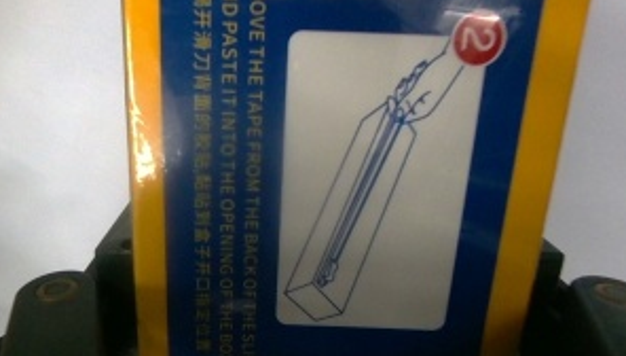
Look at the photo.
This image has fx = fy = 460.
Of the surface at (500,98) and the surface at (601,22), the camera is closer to the surface at (500,98).
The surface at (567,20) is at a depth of 0.065 m.
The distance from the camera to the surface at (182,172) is 0.066 m.
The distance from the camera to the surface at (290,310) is 0.072 m.
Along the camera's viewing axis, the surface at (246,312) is 0.072 m out.
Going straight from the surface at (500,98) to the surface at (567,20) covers 0.013 m.
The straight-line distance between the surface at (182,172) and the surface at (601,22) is 0.196 m.
